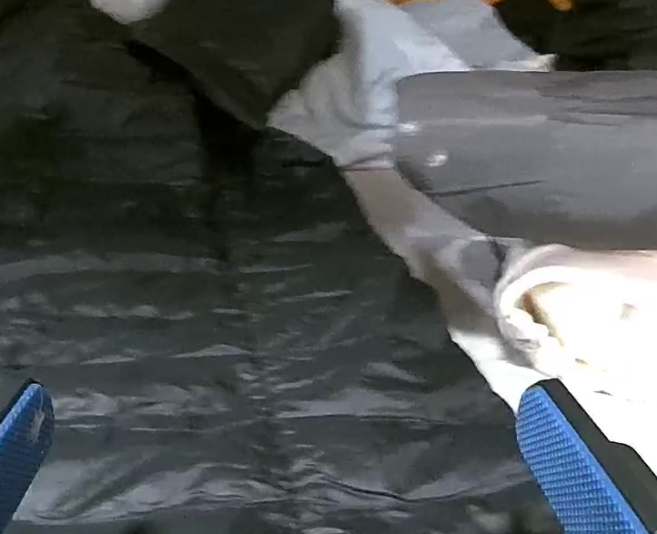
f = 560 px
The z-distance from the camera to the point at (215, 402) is 21 centimetres.
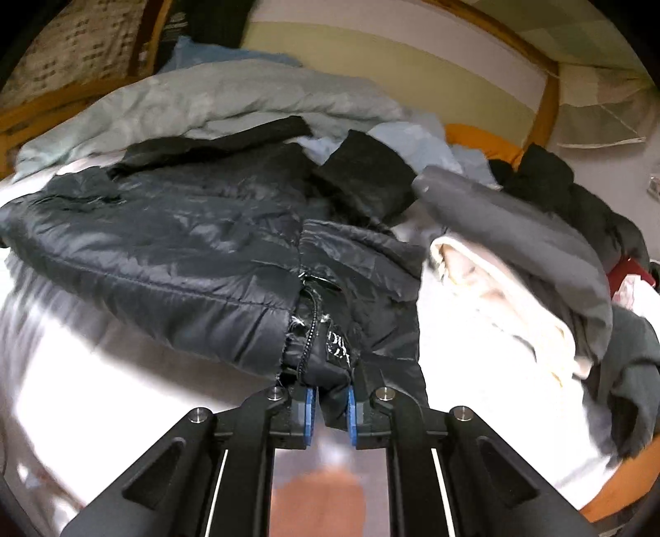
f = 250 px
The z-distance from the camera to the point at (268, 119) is 60 centimetres.
